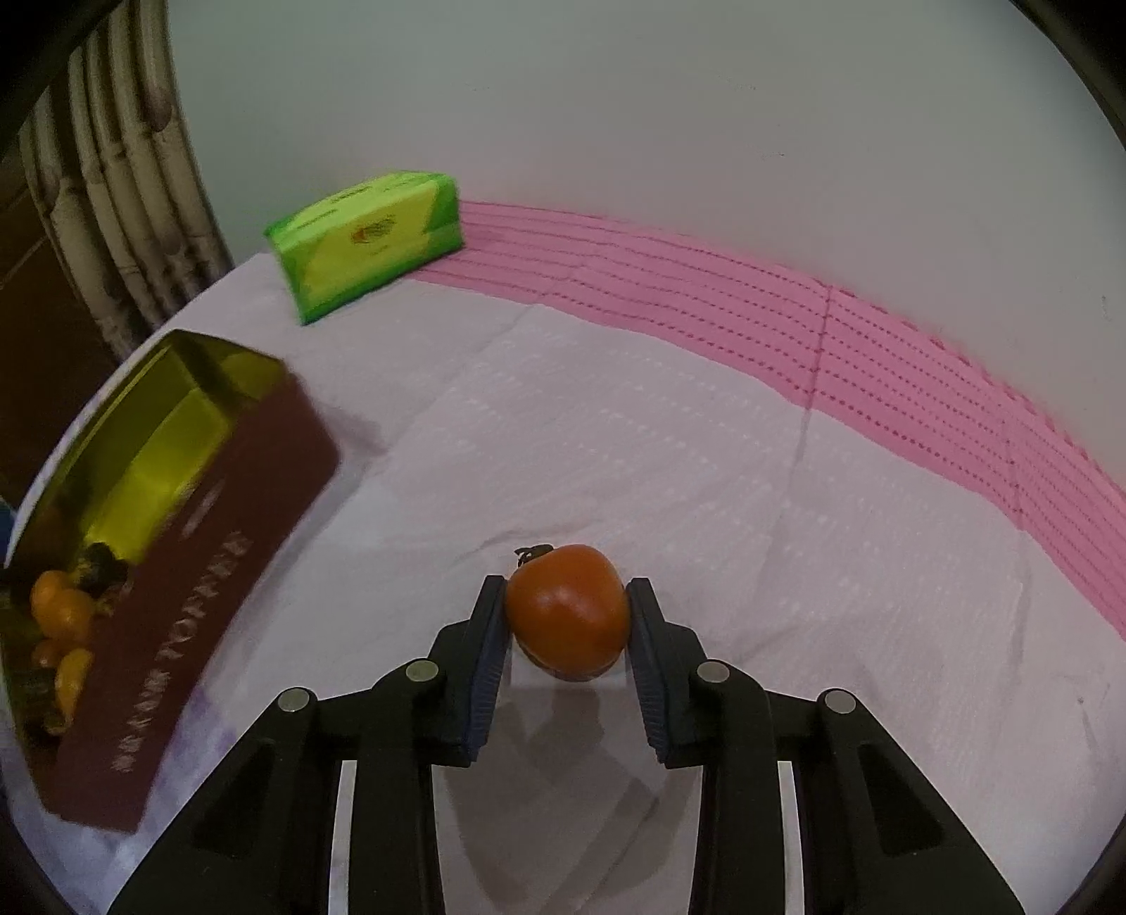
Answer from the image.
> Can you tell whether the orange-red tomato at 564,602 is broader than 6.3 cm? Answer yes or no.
no
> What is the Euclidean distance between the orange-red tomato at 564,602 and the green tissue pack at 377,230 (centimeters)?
26.6 cm
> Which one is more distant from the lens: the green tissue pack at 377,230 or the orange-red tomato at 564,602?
the green tissue pack
